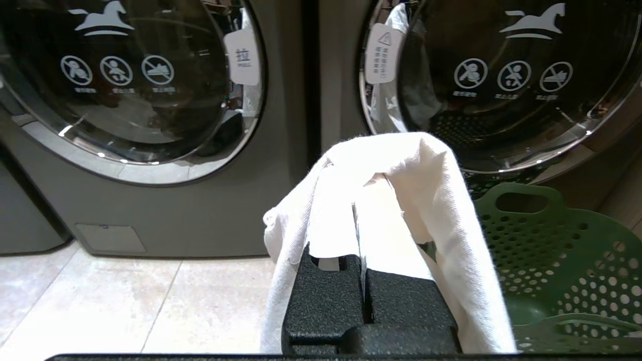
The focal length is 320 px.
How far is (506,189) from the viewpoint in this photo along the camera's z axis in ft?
2.153

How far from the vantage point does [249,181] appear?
0.763m

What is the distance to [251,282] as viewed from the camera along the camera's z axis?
2.939ft

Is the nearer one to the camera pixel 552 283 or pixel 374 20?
pixel 374 20

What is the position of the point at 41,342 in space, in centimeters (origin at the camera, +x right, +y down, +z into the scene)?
(-66.8, 38.5, 77.2)

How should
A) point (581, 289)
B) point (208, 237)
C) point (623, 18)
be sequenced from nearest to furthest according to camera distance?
point (623, 18)
point (581, 289)
point (208, 237)

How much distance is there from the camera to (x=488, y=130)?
635mm

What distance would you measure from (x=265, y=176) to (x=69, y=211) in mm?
520

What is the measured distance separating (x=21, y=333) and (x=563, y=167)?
4.225 feet

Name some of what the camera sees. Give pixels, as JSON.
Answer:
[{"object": "white cloth", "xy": [432, 165]}]

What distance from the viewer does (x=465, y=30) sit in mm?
526

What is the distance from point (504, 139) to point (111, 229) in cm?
96.6

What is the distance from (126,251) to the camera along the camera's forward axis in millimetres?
919

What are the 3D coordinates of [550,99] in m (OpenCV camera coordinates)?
(0.412, -0.148, 0.594)

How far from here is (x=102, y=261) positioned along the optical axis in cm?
94.5

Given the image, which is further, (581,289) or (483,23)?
(581,289)

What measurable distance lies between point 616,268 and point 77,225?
1.237 meters

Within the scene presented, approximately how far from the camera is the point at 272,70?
0.606m
